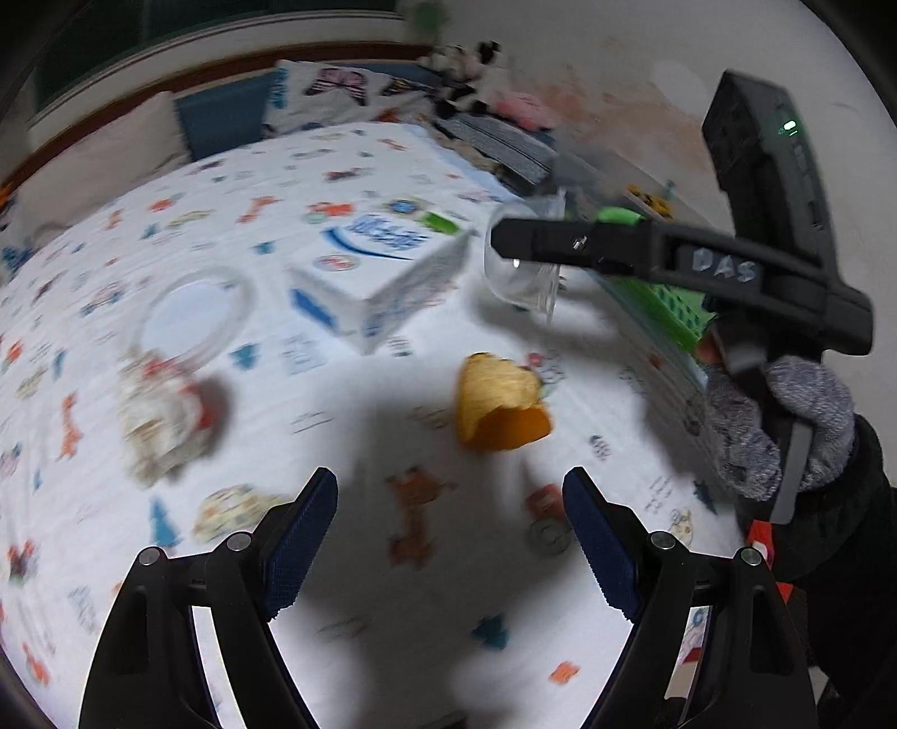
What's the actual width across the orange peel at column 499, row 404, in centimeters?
4
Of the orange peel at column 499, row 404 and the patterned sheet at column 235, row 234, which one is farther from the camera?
patterned sheet
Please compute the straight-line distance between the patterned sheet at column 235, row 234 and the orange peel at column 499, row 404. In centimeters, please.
25
